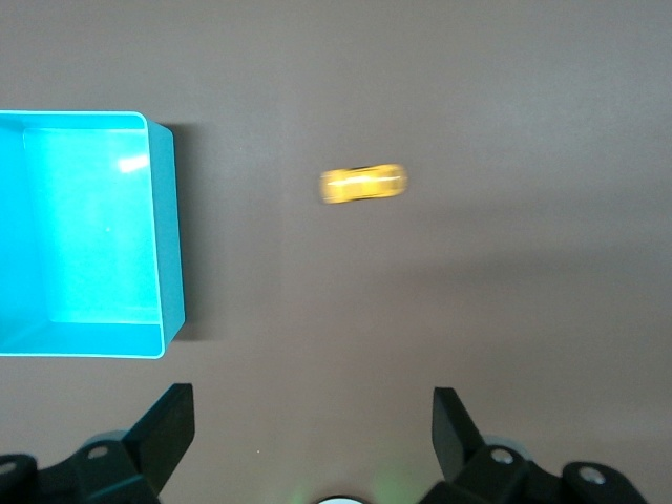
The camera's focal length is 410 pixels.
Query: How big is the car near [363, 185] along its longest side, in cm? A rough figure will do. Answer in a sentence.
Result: Measured along its longest side, the car near [363, 185] is about 13 cm.
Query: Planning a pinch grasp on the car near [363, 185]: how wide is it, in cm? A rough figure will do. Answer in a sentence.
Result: The breadth of the car near [363, 185] is about 4 cm.
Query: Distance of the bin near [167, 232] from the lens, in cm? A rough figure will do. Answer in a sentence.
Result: The depth of the bin near [167, 232] is 57 cm.
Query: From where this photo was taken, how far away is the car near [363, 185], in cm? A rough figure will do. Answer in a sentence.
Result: The z-distance from the camera to the car near [363, 185] is 60 cm.
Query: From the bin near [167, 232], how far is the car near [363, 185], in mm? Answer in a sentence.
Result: The distance of the bin near [167, 232] from the car near [363, 185] is about 286 mm.
